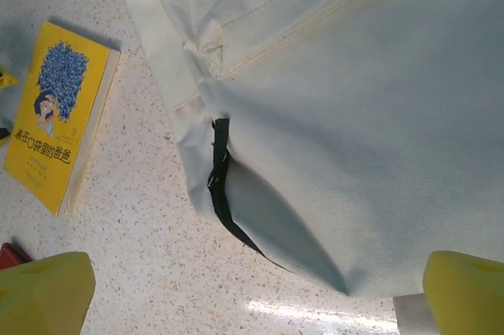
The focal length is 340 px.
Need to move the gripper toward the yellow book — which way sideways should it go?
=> Left
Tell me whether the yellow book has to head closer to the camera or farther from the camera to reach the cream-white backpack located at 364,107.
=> Closer
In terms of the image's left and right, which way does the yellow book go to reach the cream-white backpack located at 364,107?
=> Right
